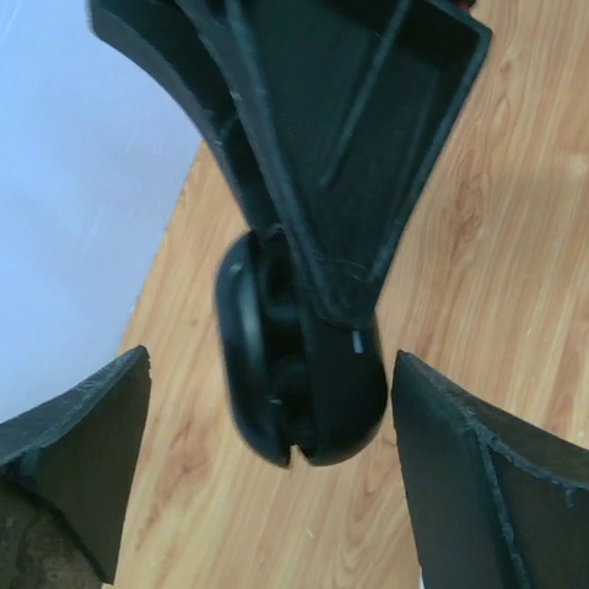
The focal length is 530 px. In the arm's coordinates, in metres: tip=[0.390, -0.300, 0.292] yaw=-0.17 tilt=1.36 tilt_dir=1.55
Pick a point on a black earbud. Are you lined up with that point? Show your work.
Black earbud: at (303, 362)
Spot straight below the gripper: (270, 361)
Offset right in the picture ≈ 0.014 m
Offset up in the picture ≈ -0.004 m
Picture right, in the arm's axes = (cos(yaw), sin(yaw)) = (cos(-0.17), sin(-0.17)) = (0.986, -0.169)
Picture up, in the arm's axes = (-sin(yaw), cos(yaw)) = (0.169, 0.986)
Move = offset right × picture right + offset up × picture up = 0.014 × (0.986, -0.169) + (-0.004) × (0.169, 0.986) = (0.013, -0.006) m
Target = tip + move = (0.390, -0.300) + (0.013, -0.006) = (0.403, -0.306) m
Distance to move = √(0.013² + (-0.006)²) = 0.014 m
Lined up (within 0.02 m)? 0.014 < 0.02, so yes
